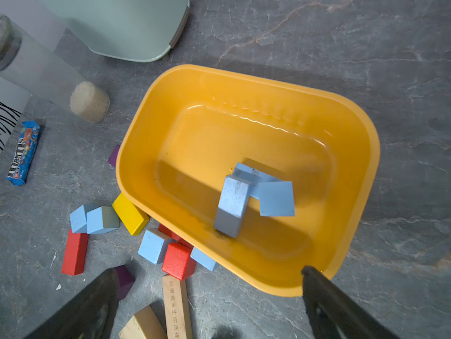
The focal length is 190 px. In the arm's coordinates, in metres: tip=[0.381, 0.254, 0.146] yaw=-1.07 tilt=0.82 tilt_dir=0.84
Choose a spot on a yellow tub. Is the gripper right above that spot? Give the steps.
Yellow tub: at (214, 119)
Going straight down, the gripper lands at: (245, 253)
Gap right in the picture ~ -0.039 m
Gap up in the picture ~ 0.159 m
Picture right, in the arm's axes = (cos(yaw), sin(yaw)) = (cos(-1.07), sin(-1.07)) = (0.480, -0.877)
Picture up, in the arm's axes = (-sin(yaw), cos(yaw)) = (0.877, 0.480)
Move = gap right * picture right + gap up * picture up = -0.039 * (0.480, -0.877) + 0.159 * (0.877, 0.480) = (0.121, 0.111) m
Goal = tip + move = (0.381, 0.254) + (0.121, 0.111) = (0.502, 0.365) m
Distance to move = sqrt(0.121**2 + 0.111**2) = 0.164 m
Lined up (within 0.02 m)? 0.164 >= 0.02, so no
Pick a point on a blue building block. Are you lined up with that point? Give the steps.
Blue building block: at (156, 241)
Going straight down, the gripper lands at: (245, 253)
Gap right in the picture ~ -0.108 m
Gap up in the picture ~ 0.008 m
Picture right, in the arm's axes = (cos(yaw), sin(yaw)) = (cos(-1.07), sin(-1.07)) = (0.480, -0.877)
Picture up, in the arm's axes = (-sin(yaw), cos(yaw)) = (0.877, 0.480)
Move = gap right * picture right + gap up * picture up = -0.108 * (0.480, -0.877) + 0.008 * (0.877, 0.480) = (-0.045, 0.099) m
Goal = tip + move = (0.381, 0.254) + (-0.045, 0.099) = (0.336, 0.353) m
Distance to move = sqrt((-0.045)**2 + 0.099**2) = 0.109 m
Lined up (within 0.02 m)? 0.109 >= 0.02, so no
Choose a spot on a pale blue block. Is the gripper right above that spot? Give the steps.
Pale blue block: at (78, 218)
Going straight down, the gripper lands at: (245, 253)
Gap right in the picture ~ -0.247 m
Gap up in the picture ~ 0.035 m
Picture right, in the arm's axes = (cos(yaw), sin(yaw)) = (cos(-1.07), sin(-1.07)) = (0.480, -0.877)
Picture up, in the arm's axes = (-sin(yaw), cos(yaw)) = (0.877, 0.480)
Move = gap right * picture right + gap up * picture up = -0.247 * (0.480, -0.877) + 0.035 * (0.877, 0.480) = (-0.088, 0.233) m
Goal = tip + move = (0.381, 0.254) + (-0.088, 0.233) = (0.293, 0.487) m
Distance to move = sqrt((-0.088)**2 + 0.233**2) = 0.249 m
Lined up (within 0.02 m)? 0.249 >= 0.02, so no
